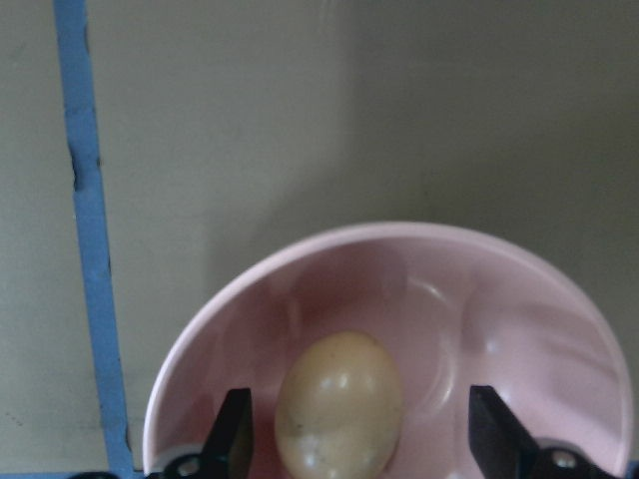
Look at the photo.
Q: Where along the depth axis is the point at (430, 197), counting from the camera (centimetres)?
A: 16.1 centimetres
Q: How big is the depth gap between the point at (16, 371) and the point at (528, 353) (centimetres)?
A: 2.8 centimetres
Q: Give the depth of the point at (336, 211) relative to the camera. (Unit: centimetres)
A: 16.1 centimetres
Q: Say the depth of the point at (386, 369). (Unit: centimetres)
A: 15.3 centimetres
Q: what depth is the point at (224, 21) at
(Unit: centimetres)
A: 14.5 centimetres
